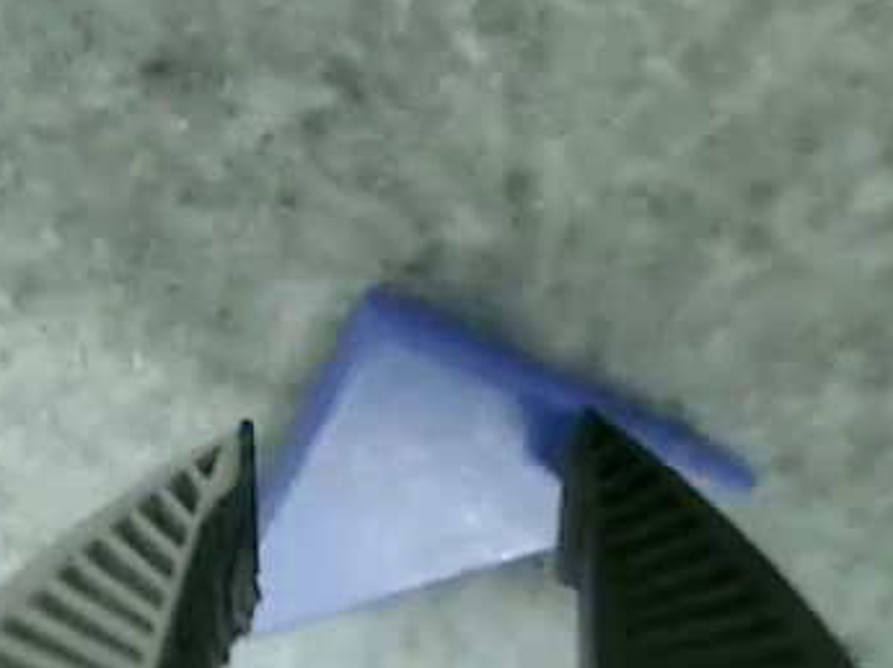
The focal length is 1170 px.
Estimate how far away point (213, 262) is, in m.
0.124
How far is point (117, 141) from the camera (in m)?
0.120
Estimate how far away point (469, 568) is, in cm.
12.6
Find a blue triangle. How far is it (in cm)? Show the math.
Location: (420, 446)
Edge pixels: (431, 307), (507, 563)
Size in pixels = √((507 − 431)² + (563 − 307)²) = 267 px
True size ≈ 2.9 cm
Distance = focal length × true size / size in pixels = 1170 × 2.9 / 267 = 12.7 cm
